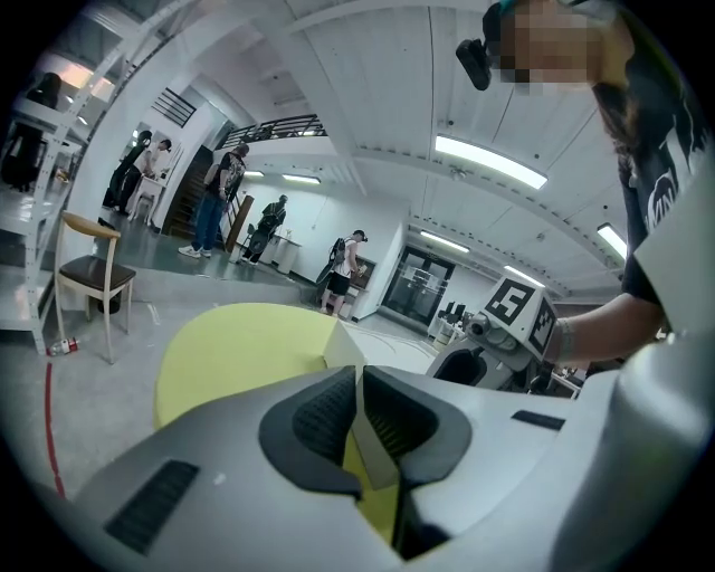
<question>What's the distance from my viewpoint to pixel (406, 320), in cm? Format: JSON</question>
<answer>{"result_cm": 488.0}</answer>
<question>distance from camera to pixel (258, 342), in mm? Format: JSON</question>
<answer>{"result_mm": 291}</answer>
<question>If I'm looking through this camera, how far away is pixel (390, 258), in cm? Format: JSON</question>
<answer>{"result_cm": 393.2}</answer>
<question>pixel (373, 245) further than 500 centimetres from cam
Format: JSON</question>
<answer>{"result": false}</answer>
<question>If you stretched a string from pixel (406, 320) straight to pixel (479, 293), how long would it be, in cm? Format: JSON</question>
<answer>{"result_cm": 239.2}</answer>
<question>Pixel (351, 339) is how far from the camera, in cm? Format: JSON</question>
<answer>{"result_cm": 25.5}</answer>
